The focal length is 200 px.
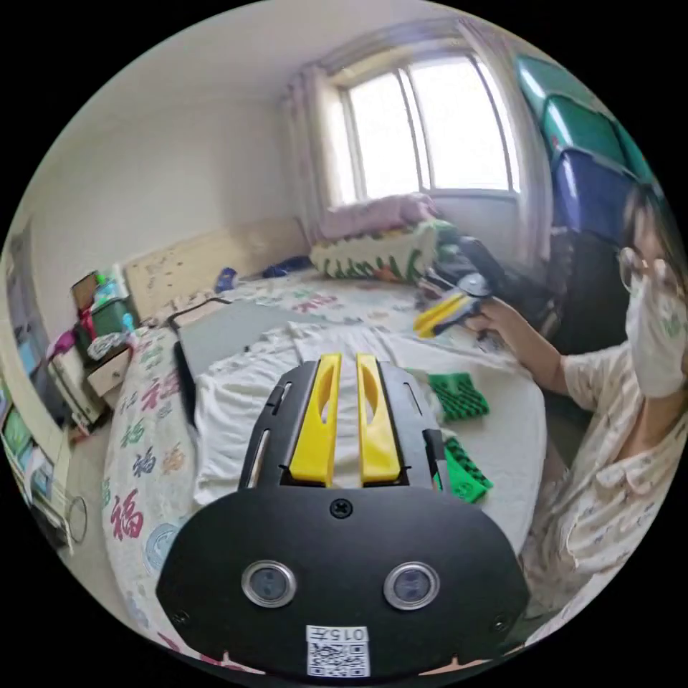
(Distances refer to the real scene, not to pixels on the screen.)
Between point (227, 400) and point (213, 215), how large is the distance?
2.47m

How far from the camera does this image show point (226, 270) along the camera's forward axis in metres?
1.96

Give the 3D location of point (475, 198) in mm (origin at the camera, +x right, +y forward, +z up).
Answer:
(994, 1084, 1176)

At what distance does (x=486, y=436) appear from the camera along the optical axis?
0.27 m

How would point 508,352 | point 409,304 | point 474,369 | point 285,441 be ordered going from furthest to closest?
1. point 409,304
2. point 508,352
3. point 474,369
4. point 285,441

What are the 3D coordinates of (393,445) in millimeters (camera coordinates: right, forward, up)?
(18, 70, -36)

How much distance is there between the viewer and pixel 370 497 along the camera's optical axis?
48mm

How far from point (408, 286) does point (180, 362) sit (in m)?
1.23

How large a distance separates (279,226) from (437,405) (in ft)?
9.46

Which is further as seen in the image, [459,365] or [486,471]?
[459,365]

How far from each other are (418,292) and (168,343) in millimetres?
1448

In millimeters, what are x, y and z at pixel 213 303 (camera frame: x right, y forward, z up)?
(-1148, 1493, 409)

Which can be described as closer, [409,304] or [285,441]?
[285,441]

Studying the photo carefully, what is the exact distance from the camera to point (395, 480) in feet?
0.20

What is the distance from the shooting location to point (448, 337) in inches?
23.71

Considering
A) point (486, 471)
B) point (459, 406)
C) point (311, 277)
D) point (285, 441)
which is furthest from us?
point (311, 277)

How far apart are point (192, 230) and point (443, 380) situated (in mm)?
2690

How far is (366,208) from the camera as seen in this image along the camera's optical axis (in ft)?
4.01

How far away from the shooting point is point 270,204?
2154 millimetres

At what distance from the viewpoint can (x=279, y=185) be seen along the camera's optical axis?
2118 millimetres

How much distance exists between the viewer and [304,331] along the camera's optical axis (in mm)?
679

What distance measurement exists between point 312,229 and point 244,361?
2.32 meters
